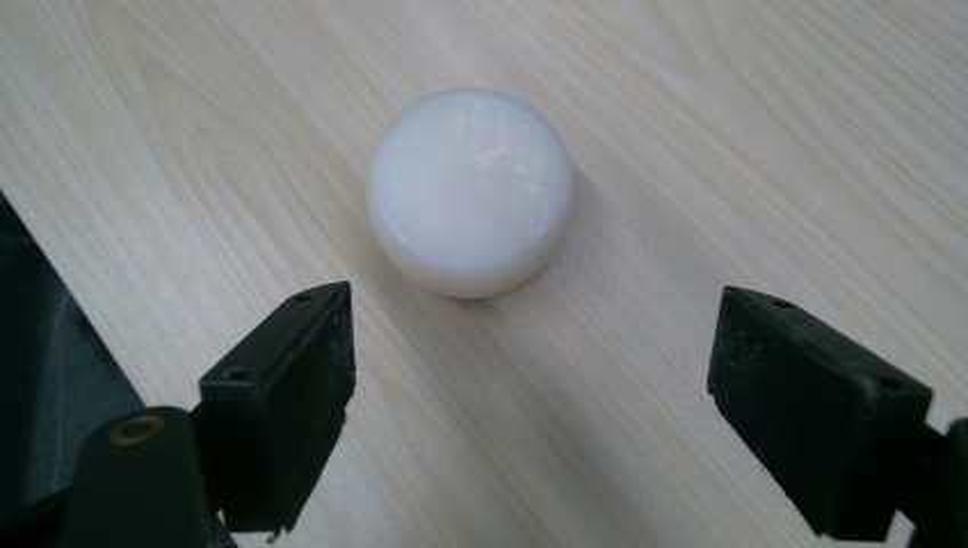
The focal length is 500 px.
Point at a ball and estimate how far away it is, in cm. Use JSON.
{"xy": [471, 192], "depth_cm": 14.8}
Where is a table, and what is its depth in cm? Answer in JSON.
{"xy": [706, 138], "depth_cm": 19.3}
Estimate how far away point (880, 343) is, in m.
0.17
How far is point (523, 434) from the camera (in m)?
0.17
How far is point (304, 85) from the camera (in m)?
0.20
